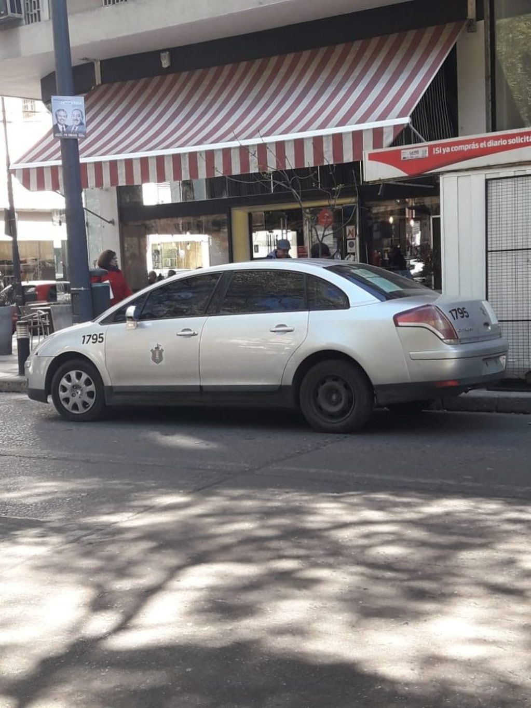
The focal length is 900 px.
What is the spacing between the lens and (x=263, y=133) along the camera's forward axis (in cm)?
1290

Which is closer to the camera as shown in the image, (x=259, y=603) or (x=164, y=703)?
(x=164, y=703)

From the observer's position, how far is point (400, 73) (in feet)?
42.0

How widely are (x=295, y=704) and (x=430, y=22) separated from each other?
38.7 feet

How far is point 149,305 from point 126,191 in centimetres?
967

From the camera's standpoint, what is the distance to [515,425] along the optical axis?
8383mm

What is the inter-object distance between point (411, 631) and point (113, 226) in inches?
605

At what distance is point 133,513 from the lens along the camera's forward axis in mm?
5746

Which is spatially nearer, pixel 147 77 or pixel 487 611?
pixel 487 611

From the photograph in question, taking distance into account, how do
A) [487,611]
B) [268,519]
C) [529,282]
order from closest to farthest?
[487,611], [268,519], [529,282]

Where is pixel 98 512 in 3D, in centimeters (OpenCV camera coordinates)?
(-107, 102, 579)

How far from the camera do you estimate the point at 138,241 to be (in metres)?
18.2

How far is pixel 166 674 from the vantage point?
3449 millimetres

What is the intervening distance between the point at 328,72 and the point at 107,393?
23.1 ft

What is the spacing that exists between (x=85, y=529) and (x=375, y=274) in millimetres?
4175

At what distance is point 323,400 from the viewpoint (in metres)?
8.09

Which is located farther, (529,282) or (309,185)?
(309,185)

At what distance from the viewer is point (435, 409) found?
951 cm

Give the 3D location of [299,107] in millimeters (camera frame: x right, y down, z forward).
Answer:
(503, -3621, 13227)

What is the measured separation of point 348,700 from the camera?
321 centimetres

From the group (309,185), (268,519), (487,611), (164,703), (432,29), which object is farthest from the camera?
(309,185)

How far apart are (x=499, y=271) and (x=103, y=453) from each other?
509 centimetres

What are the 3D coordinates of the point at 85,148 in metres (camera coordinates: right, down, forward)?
(-2.93, -3.35, 14.69)
